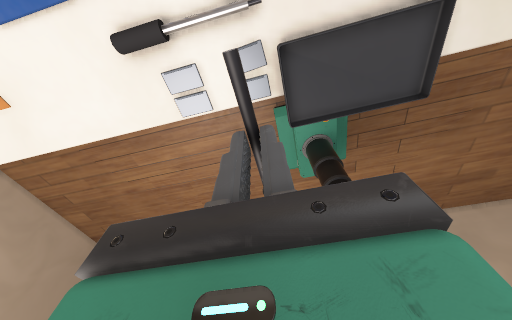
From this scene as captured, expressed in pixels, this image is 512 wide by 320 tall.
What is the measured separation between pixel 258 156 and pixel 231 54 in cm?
7.6

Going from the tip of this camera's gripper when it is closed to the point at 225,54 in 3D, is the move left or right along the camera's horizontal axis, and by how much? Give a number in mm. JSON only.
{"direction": "left", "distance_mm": 17}

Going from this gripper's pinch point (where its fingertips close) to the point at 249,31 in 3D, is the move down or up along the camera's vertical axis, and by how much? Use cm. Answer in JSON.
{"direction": "up", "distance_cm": 29.1}

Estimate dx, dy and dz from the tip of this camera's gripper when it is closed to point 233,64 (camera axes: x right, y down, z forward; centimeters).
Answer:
(-1.3, -4.2, -3.6)

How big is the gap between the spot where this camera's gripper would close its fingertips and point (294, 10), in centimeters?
43.7

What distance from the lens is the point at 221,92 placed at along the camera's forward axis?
0.54m

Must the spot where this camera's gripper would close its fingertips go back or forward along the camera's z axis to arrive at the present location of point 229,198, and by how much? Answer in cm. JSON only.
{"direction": "back", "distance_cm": 6.3}

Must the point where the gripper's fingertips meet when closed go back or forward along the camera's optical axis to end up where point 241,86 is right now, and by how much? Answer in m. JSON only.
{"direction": "back", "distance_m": 0.028}

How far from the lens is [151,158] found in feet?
5.13

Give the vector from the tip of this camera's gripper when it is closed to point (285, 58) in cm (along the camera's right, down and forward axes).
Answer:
(7.6, -24.3, 33.2)

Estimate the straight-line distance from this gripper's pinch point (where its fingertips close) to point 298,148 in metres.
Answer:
1.12

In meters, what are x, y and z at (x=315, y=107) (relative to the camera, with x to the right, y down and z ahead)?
(0.176, -0.155, 0.560)

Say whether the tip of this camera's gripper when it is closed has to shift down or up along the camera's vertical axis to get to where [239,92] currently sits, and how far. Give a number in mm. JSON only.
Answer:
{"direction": "up", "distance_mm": 28}

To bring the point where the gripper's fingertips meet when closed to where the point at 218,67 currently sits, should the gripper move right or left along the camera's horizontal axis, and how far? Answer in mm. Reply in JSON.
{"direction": "left", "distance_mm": 98}

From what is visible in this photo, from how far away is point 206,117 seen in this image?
1360 millimetres

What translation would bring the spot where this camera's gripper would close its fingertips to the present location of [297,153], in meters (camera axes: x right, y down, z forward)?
(0.281, -0.027, 1.126)

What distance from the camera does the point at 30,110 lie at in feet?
1.84

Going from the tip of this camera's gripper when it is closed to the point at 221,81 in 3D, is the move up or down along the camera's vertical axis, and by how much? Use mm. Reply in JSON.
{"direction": "up", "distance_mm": 198}
